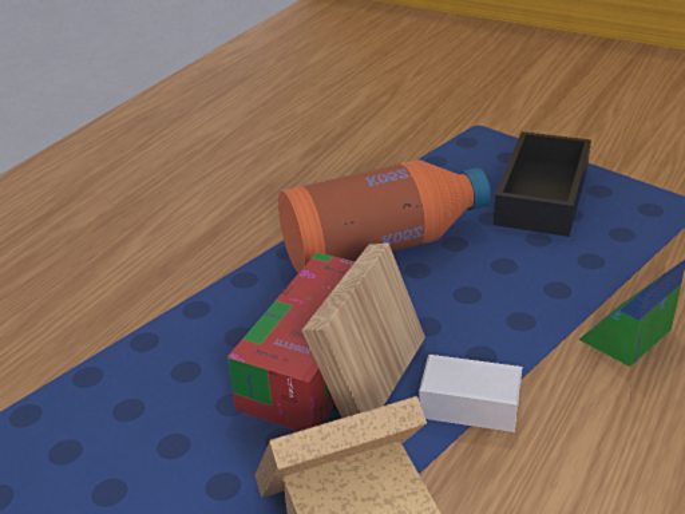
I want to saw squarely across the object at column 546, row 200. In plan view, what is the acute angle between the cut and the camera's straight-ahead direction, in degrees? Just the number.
70

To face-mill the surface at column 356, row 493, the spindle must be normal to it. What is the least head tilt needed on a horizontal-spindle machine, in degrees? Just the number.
90

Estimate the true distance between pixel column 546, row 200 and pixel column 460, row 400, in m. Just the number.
0.22

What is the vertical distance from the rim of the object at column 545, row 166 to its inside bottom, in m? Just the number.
0.02

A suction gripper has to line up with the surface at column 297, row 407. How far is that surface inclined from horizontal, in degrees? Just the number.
90

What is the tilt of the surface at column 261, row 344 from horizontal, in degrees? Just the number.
0

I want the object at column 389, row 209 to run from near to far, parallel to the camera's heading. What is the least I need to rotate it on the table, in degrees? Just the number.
71

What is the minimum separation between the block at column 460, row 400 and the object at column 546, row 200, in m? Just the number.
0.18

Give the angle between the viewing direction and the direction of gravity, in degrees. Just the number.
55

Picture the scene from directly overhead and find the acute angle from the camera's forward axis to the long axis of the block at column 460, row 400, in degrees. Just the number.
74

